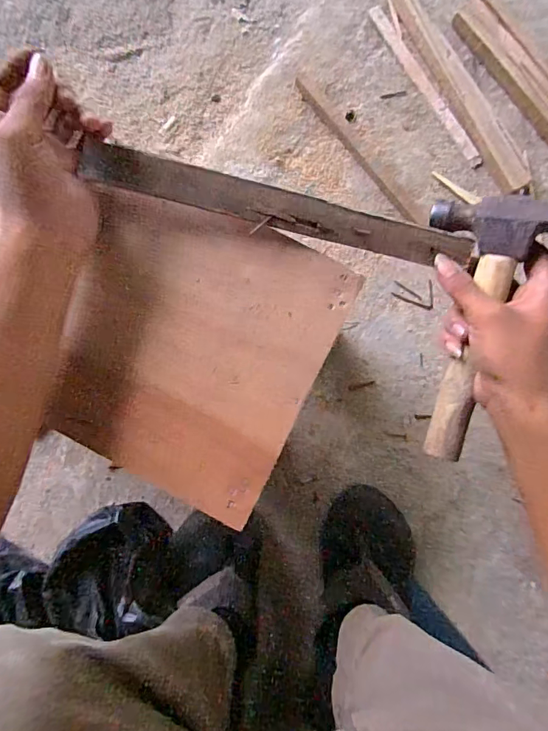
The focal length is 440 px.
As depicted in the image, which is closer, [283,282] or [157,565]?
[283,282]

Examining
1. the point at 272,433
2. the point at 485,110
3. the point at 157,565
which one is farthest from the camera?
the point at 485,110

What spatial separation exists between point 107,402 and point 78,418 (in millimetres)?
23

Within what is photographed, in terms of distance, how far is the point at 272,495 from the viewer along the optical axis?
55.2cm

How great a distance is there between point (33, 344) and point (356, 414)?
38.6 cm

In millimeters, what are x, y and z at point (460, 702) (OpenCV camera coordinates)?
(106, 190, 262)

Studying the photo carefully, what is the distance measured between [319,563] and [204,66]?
68.5cm

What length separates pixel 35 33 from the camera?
1.994ft

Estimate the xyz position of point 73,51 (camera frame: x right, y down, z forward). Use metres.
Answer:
(-0.293, -0.459, 0.609)

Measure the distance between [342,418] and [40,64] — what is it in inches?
18.27

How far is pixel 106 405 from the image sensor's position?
1.135ft

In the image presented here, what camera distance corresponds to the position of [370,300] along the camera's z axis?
1.888 ft

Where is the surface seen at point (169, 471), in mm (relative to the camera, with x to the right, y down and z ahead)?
(-82, 82, 351)

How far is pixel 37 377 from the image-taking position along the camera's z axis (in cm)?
31.7

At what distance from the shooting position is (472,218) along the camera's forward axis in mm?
344

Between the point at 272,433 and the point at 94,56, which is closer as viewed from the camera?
the point at 272,433

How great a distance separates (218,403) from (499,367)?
210mm

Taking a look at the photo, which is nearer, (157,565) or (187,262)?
(187,262)

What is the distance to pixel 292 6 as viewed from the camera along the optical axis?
602mm

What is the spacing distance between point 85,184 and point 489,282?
31.7 centimetres

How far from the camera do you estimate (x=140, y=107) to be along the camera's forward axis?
60.7 centimetres

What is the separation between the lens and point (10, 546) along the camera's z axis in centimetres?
54.0

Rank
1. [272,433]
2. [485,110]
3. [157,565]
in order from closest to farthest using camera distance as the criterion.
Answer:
[272,433], [157,565], [485,110]
